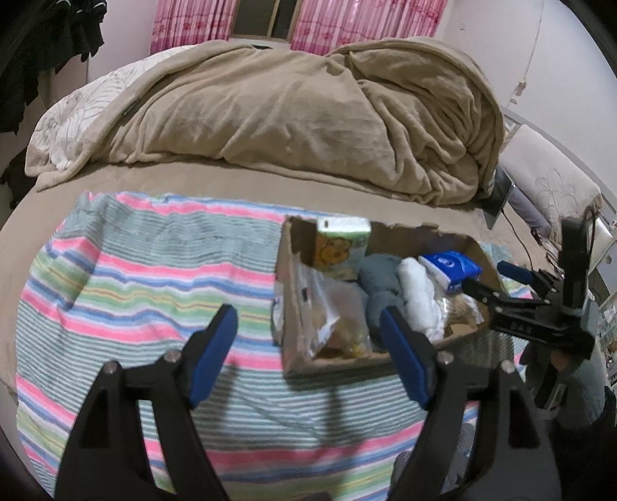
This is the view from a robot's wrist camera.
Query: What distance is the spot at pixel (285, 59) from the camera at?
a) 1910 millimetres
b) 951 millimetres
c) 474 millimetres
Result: c)
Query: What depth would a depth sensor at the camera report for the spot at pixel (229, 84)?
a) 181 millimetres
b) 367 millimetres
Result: b)
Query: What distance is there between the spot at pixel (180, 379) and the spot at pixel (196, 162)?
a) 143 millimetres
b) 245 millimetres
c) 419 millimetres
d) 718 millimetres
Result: c)
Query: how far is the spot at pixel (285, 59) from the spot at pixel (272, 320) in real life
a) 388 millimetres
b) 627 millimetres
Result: b)
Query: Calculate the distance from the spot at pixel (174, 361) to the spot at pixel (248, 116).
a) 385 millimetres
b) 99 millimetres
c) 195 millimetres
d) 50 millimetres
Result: a)
